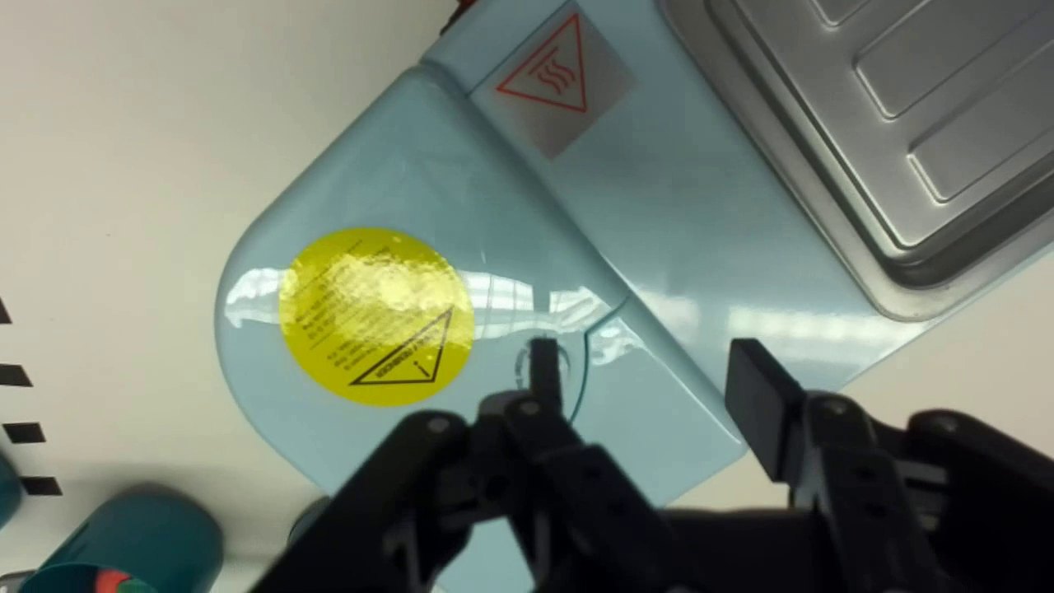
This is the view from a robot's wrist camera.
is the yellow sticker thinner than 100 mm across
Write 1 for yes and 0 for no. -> 1
